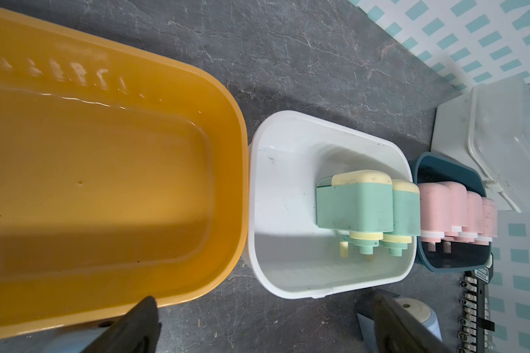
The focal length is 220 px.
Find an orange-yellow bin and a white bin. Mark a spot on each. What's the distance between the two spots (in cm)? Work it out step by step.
Orange-yellow bin: at (99, 138), depth: about 18.5 cm
White bin: at (302, 148), depth: about 27.9 cm
Offset in the image plane: about 19.1 cm
Depth offset = 27.9 - 18.5 = 9.4 cm
Straight-line distance = sqrt(offset in the image plane^2 + depth offset^2) = sqrt(19.1^2 + 9.4^2) = 21.3 cm
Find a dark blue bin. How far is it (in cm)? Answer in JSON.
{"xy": [433, 168], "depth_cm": 38.3}
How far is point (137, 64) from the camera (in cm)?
15.7
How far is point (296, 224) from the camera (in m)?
0.274
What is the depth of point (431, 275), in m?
0.412
